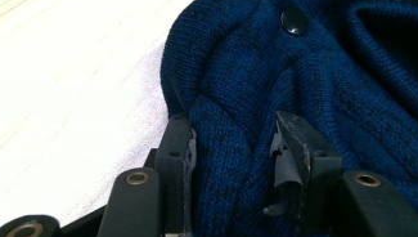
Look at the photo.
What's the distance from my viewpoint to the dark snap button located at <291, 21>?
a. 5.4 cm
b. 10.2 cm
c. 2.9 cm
b
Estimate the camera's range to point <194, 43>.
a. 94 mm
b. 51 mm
a
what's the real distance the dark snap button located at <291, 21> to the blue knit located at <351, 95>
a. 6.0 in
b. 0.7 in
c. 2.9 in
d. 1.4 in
d
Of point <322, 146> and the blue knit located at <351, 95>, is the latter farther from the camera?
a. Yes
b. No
a
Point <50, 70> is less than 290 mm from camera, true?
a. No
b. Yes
b
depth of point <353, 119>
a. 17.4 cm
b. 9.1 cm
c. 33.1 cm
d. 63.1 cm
b
